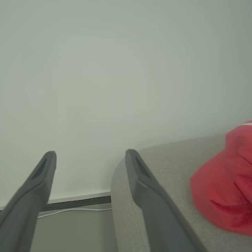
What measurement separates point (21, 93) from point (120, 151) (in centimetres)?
38.8

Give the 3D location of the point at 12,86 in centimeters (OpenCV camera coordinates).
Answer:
(-33.2, -11.9, 46.1)

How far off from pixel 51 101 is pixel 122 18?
11.57 inches

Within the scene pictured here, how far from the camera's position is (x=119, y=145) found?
0.628 metres

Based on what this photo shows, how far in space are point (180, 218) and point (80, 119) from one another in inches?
20.39

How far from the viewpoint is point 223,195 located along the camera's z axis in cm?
23.5

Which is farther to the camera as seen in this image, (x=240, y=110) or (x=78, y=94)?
(x=240, y=110)

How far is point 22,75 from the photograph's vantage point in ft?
1.495

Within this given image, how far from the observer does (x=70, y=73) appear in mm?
486

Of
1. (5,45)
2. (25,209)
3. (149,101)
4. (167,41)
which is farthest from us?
(149,101)

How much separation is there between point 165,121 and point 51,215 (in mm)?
599

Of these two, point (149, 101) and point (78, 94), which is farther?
point (149, 101)

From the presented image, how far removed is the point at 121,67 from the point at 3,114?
0.392 meters

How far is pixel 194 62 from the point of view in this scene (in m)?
0.554

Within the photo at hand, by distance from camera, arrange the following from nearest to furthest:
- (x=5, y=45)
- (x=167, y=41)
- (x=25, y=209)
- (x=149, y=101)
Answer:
(x=25, y=209)
(x=5, y=45)
(x=167, y=41)
(x=149, y=101)

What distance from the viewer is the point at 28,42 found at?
42.7 centimetres

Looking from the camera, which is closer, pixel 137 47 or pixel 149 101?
pixel 137 47

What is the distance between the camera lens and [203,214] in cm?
26.9

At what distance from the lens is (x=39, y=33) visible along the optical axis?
1.399 ft

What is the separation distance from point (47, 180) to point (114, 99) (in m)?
0.481

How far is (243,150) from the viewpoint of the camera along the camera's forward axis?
23.5 centimetres

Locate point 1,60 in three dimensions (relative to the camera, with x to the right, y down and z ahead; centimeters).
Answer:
(-34.0, -18.3, 42.7)

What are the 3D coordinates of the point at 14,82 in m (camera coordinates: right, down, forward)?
(-0.322, -0.130, 0.457)
